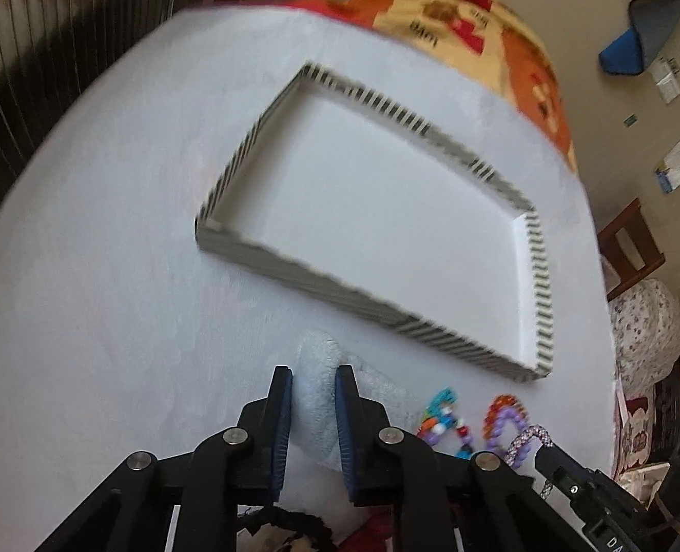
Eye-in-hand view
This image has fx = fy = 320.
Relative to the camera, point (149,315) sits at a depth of 165 mm.
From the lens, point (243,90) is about 266 mm away.
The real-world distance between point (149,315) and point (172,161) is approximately 122 mm.
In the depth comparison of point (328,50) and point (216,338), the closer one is point (216,338).
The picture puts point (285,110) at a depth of 271 mm.
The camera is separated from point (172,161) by 207 mm.
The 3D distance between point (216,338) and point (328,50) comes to 340 mm.
